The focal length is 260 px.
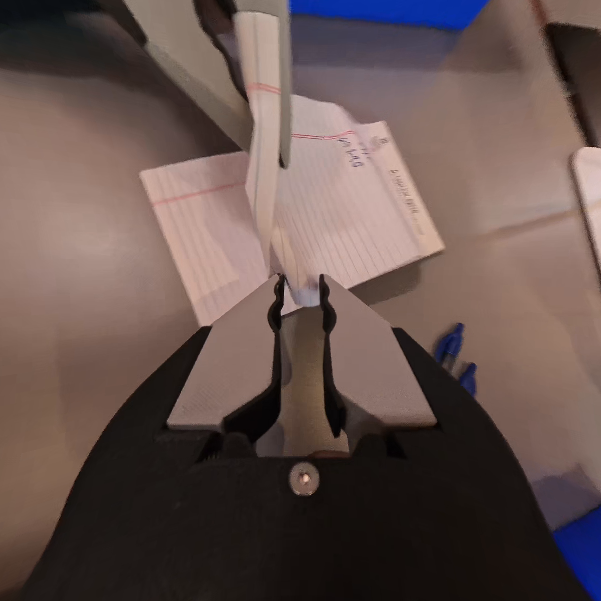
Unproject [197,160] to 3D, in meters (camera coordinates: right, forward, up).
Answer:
(-0.076, 0.194, 0.104)

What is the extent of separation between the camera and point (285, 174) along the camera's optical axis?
0.20 m

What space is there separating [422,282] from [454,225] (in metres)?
0.07

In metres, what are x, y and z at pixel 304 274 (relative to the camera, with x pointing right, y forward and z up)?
(0.003, 0.178, 0.018)

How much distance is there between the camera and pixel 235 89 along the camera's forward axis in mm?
107

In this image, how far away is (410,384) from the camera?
0.239 ft

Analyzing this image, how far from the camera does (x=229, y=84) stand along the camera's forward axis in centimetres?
10.6

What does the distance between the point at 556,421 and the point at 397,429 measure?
0.25 metres

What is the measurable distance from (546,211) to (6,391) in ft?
1.48

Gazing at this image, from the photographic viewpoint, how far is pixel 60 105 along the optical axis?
0.18 metres

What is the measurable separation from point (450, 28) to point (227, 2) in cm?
31.0

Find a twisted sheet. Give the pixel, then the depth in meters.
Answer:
[261, 181], 0.124 meters

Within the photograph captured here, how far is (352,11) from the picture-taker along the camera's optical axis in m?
0.24

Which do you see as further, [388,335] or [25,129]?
[25,129]

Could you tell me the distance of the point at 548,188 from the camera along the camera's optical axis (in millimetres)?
264

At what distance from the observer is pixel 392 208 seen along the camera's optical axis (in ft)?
0.72

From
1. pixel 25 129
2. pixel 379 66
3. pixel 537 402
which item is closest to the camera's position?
pixel 25 129

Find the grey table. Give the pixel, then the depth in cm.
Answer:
(78, 160), 17.7 cm

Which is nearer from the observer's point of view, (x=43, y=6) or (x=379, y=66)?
(x=43, y=6)
